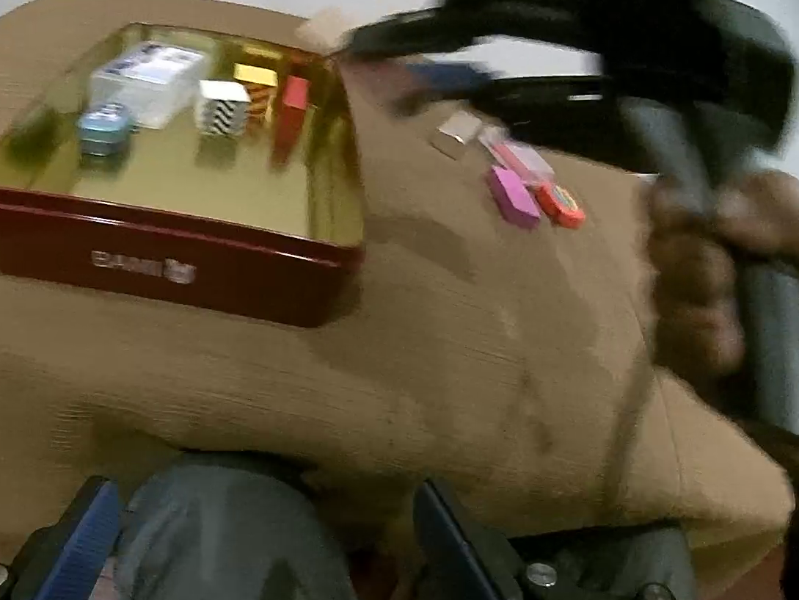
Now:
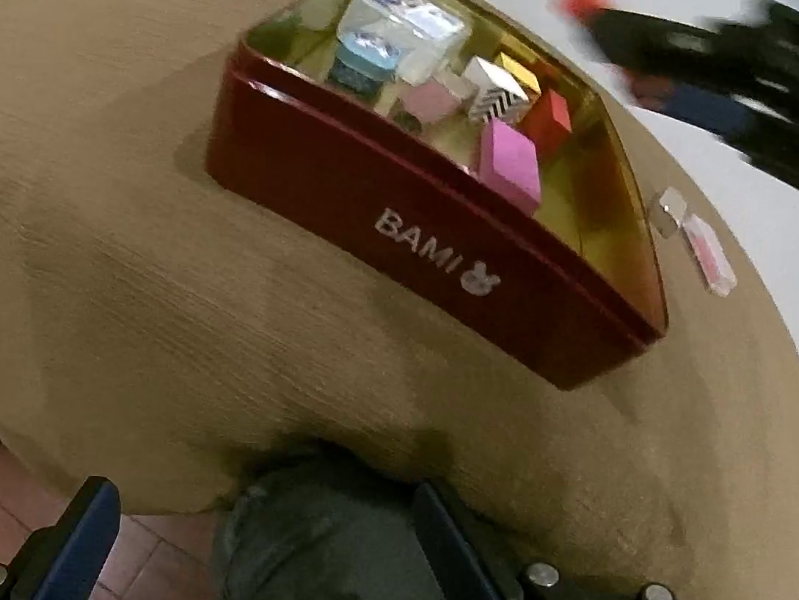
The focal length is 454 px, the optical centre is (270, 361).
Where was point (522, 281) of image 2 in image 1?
[217, 260]
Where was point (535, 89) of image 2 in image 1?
[271, 84]
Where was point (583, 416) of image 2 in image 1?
[346, 345]
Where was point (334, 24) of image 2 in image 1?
[85, 101]
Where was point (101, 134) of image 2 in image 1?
out of view
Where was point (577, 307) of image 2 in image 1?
[264, 262]
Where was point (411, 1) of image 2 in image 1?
[147, 56]
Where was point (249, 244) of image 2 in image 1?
[29, 305]
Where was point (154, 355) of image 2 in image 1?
[0, 404]
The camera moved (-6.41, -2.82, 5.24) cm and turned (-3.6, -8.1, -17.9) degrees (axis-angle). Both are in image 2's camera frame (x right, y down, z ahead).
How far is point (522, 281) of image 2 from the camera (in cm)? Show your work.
Match in image 1: (217, 260)
Lens distortion: too large to triangulate
Estimated depth ≈ 12.6 cm
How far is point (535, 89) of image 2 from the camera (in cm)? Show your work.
Match in image 1: (271, 84)
Lens distortion: too large to triangulate
Estimated depth ≈ 20.8 cm
